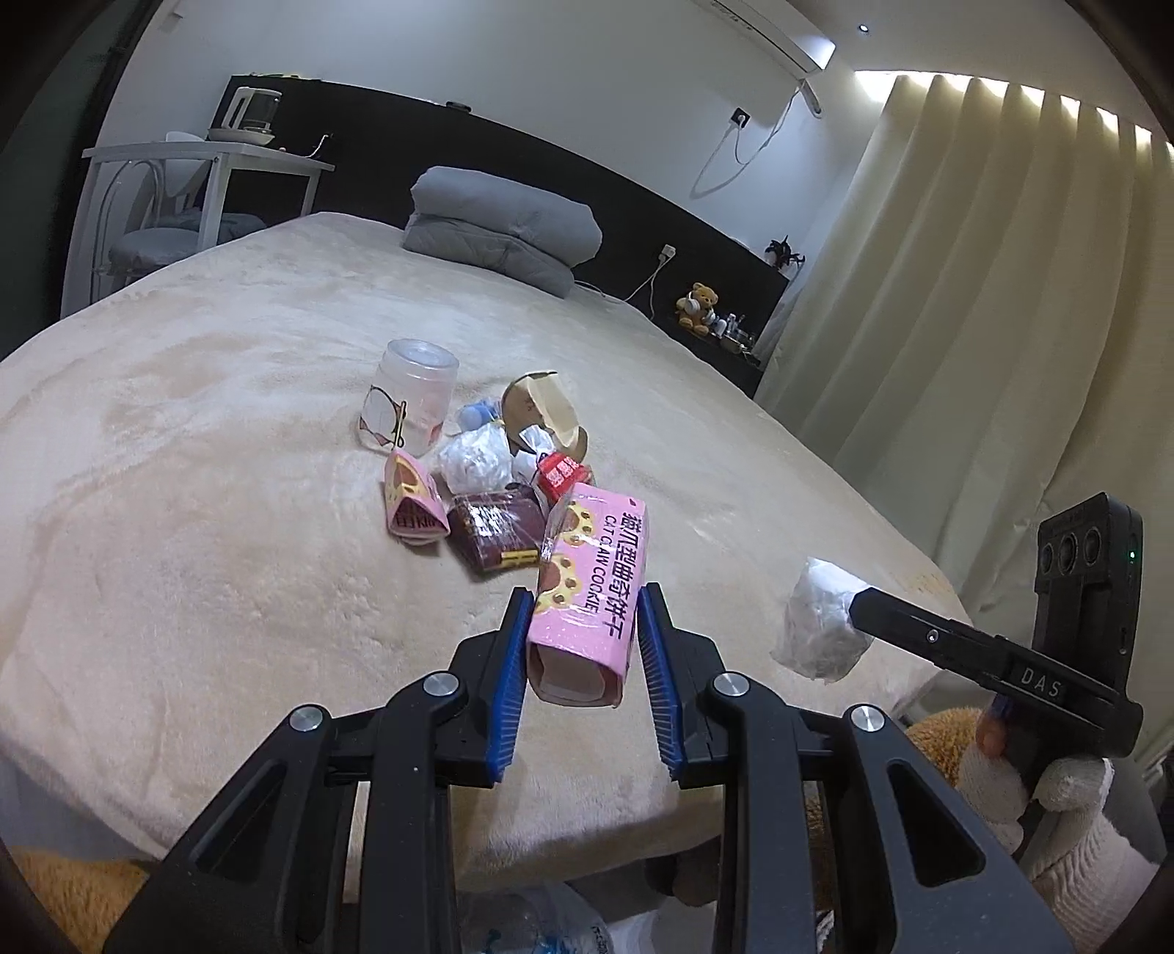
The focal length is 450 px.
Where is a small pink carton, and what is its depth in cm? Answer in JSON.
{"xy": [412, 496], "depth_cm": 23.7}
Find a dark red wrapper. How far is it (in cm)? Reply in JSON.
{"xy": [496, 529], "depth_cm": 26.5}
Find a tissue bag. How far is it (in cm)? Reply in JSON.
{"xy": [822, 624], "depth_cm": 17.3}
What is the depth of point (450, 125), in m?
1.345
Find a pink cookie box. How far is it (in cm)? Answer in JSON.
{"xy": [591, 588], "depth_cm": 10.9}
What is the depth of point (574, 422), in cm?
41.0
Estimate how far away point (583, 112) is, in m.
1.488
